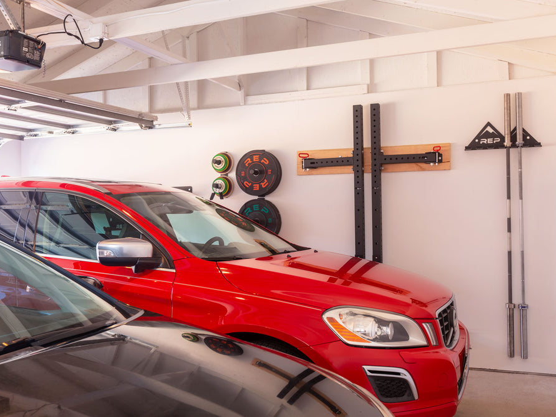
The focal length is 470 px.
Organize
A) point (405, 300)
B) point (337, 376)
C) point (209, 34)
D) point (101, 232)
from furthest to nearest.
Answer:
point (209, 34), point (101, 232), point (405, 300), point (337, 376)

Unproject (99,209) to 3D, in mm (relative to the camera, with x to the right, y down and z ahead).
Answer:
(-1039, 7, 2711)

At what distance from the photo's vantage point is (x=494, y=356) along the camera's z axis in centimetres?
422

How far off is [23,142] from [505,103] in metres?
5.80

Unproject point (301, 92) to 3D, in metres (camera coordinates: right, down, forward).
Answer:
(0.26, -1.27, 5.13)

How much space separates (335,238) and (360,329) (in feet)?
8.89

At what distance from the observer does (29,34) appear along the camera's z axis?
3435mm

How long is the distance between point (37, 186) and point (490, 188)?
3.69 meters

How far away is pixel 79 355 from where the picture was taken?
1.30 meters

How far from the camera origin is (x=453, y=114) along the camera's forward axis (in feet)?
14.3

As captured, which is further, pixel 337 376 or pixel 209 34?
pixel 209 34

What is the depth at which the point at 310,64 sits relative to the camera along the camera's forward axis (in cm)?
377

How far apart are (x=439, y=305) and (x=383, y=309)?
379 millimetres

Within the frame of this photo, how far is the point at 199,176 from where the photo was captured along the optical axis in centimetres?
530

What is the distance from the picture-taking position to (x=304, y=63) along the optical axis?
149 inches

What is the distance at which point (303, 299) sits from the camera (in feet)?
7.00

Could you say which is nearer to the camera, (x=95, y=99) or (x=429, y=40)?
(x=429, y=40)

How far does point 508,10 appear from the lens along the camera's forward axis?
11.0 ft

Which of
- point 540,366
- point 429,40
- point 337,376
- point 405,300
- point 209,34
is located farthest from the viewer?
point 209,34

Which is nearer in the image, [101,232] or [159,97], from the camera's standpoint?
[101,232]

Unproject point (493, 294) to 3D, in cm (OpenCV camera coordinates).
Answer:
(195, 78, 422)

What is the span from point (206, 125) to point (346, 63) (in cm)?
168

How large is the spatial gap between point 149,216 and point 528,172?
332 cm
